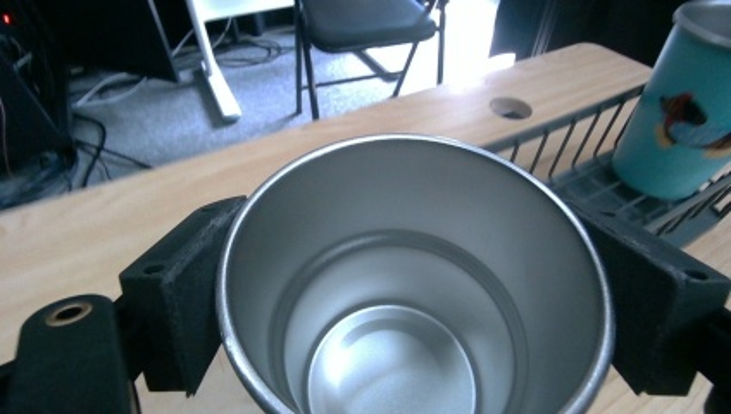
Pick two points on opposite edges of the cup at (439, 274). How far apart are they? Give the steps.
Physical size ≈ 7.0 cm
Opposite edges: (219, 274), (604, 274)
Size in the image = 604 − 219 = 385 px
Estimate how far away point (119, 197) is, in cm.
33.8
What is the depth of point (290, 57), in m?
1.867
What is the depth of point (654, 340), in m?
0.068
